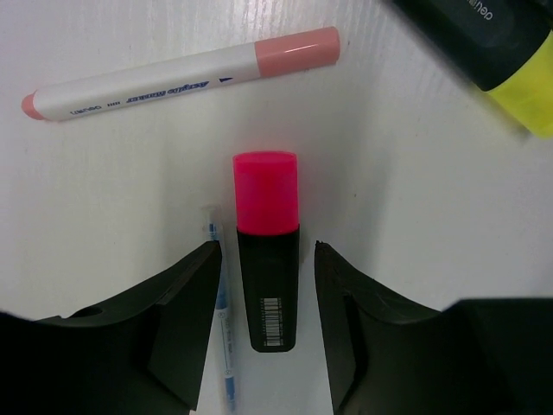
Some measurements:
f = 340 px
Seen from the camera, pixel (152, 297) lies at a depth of 85 mm.
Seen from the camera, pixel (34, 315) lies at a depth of 180 mm.
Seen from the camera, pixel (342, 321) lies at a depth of 88 mm.
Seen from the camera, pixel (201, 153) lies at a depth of 145 mm.
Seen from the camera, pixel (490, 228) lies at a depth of 160 mm.
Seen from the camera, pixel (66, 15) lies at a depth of 125 mm.
